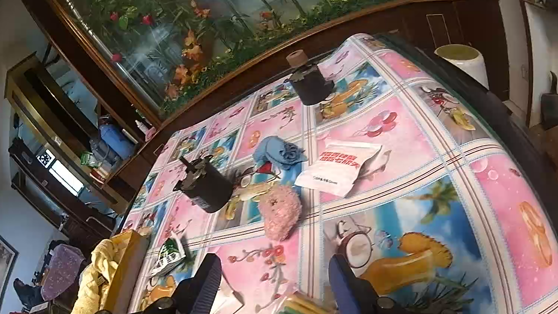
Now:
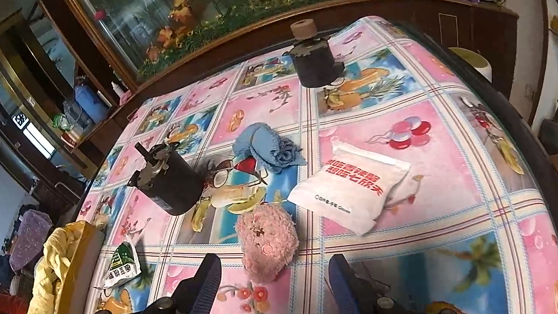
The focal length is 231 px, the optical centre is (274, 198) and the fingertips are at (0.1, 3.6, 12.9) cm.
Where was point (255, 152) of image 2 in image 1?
[269, 156]
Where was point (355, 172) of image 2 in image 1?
[339, 156]
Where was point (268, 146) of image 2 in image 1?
[277, 149]
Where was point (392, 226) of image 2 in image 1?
[369, 188]
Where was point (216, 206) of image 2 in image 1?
[244, 199]
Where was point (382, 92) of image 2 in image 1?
[363, 98]
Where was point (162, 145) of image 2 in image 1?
[199, 160]
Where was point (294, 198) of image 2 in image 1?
[299, 182]
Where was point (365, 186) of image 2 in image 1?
[346, 164]
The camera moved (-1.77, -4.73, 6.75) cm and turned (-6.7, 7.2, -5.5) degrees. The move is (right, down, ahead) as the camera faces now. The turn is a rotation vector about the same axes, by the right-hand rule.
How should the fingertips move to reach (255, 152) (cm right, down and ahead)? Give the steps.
Same point in image 1: (269, 156)
Lens distortion: small
Corrected for the turn = (269, 156) rotated by (6.7, -7.2, 5.5) degrees = (245, 125)
Parallax in y = 125 - 152 = -27 px
Pixels from centre = 125 - 198 = -73 px
Depth = (focal length * move down - pixels from centre * move ahead) / parallax = (231 * (-4.73) - (-73) * 6.75) / (-27) = (-1092.63 - (-492.75)) / (-27) = -599.88 / (-27) = 22.2 cm
Right of the camera = (x - centre x) * depth / focal length = (255 - 274) * 22.2 / 231 = -1.8 cm
Down from the camera = (y - centre y) * depth / focal length = (152 - 198) * 22.2 / 231 = -4.4 cm
Offset = (right, down, depth) - fingertips = (-1.8, -4.4, 22.2) - (0.1, 3.6, 12.9) = (-1.9, -8.0, 9.3) cm
Is that point where the fingertips would close? no
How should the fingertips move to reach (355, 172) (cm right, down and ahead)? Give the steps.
Same point in image 1: (339, 156)
Lens distortion: small
Corrected for the turn = (339, 156) rotated by (6.7, -7.2, 5.5) degrees = (315, 134)
Parallax in x = 315 - 355 = -40 px
Pixels from centre = 315 - 274 = 41 px
Depth = (focal length * move right - pixels from centre * move ahead) / parallax = (231 * (-1.77) - 41 * 6.75) / (-40) = (-408.87 - 276.75) / (-40) = -685.62 / (-40) = 17.1 cm
Right of the camera ≈ 6.3 cm
Down from the camera ≈ -2.1 cm
Offset = (right, down, depth) - fingertips = (6.3, -2.1, 17.1) - (0.1, 3.6, 12.9) = (6.2, -5.7, 4.2) cm
Is that point where the fingertips would close? no
